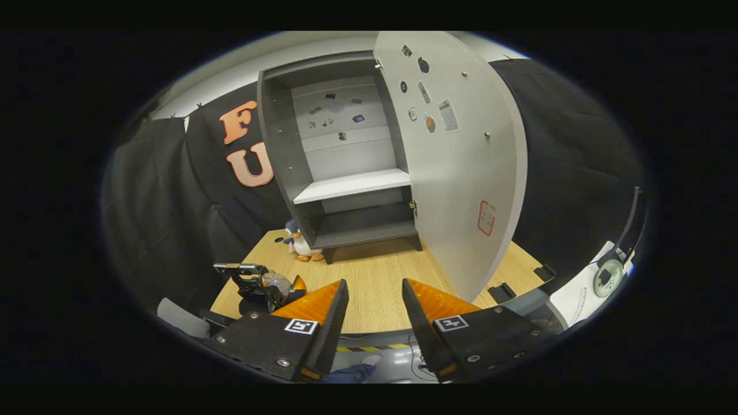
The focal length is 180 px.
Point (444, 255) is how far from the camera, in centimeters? Depth: 39 cm.
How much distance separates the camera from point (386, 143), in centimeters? Approximately 77 cm.
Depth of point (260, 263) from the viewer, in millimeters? Somewhere near 700 mm.
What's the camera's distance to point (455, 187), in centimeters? 26 cm or so.
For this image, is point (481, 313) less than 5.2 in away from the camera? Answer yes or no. Yes.
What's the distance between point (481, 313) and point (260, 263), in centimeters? I'd say 88 cm.
